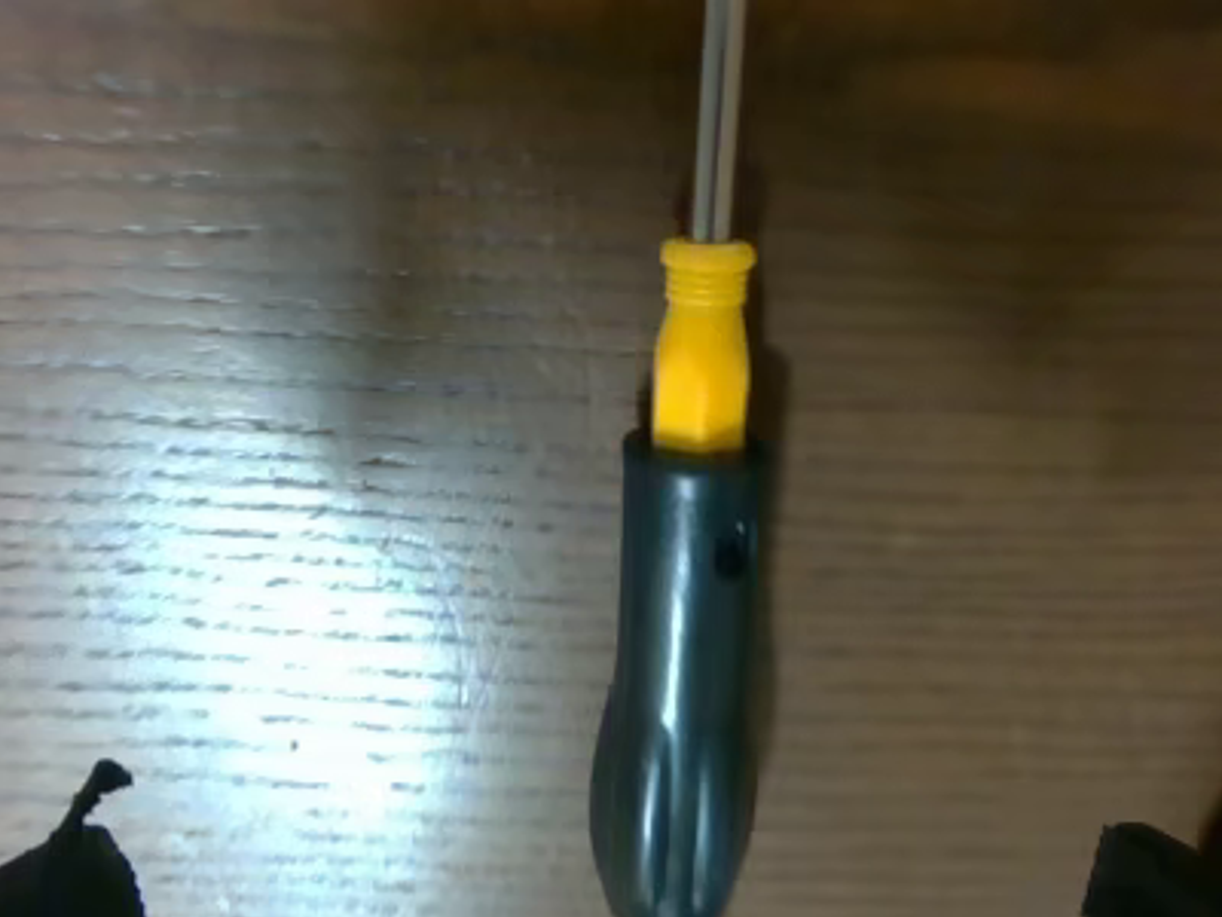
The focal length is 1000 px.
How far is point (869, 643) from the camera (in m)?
0.145
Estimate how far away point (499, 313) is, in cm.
12.2
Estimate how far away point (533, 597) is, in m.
0.139
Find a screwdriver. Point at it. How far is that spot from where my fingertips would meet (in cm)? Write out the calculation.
Where the fingertips would meet: at (599, 909), depth ≈ 9.5 cm
Screwdriver: at (676, 762), depth ≈ 12.9 cm
Ahead = object depth - fingertip depth = 12.9 - 9.5 = 3.4 cm
Right of the fingertips ≈ 1.0 cm
Down from the fingertips ≈ -0.7 cm
Total distance = √(ahead² + right² + down²) = √(3.4² + 1.0² + (-0.7)²) = 3.6 cm
